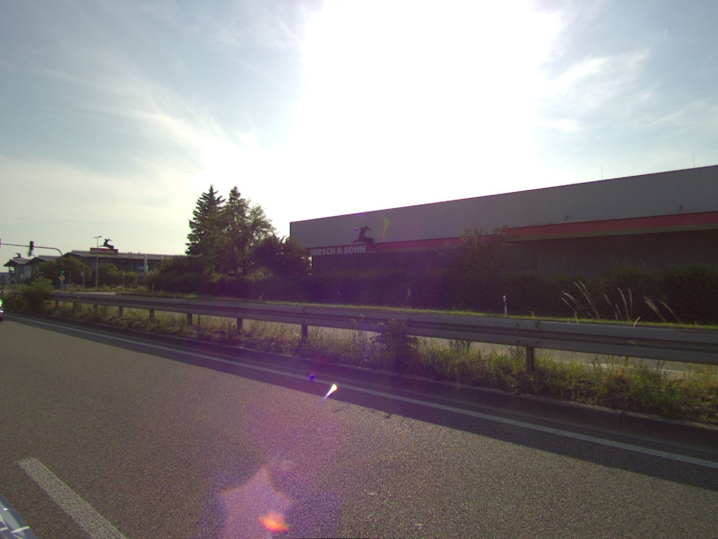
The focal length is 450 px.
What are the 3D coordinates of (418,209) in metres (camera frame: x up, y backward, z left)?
(5.77, -44.47, -5.81)

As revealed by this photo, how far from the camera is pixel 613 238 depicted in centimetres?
3210

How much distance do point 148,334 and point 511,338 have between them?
8.46m

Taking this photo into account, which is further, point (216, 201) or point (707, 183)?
point (216, 201)

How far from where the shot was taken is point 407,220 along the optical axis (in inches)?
1781

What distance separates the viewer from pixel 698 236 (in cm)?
3091

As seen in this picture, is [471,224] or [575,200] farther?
[471,224]

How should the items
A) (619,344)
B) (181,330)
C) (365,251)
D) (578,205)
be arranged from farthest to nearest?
(365,251), (578,205), (181,330), (619,344)

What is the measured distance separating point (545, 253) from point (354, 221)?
20447 millimetres

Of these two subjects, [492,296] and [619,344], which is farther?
[492,296]

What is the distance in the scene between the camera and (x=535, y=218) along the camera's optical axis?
37.4 metres

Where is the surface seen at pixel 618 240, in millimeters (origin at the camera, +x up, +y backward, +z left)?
(2087, -33472, -18849)

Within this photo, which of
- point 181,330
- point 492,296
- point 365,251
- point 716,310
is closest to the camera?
point 181,330

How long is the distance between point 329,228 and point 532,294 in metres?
28.7

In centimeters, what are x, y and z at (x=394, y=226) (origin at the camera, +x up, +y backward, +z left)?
(430, -4633, -360)

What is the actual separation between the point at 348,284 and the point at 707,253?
81.4 feet

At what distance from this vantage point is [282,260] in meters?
42.3

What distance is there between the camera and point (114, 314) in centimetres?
1384

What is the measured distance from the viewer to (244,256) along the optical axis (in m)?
50.6

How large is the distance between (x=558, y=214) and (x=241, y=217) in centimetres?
3248

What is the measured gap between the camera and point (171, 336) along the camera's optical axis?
9919mm

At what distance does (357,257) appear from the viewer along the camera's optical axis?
49.5 m

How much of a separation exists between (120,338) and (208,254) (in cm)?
4296
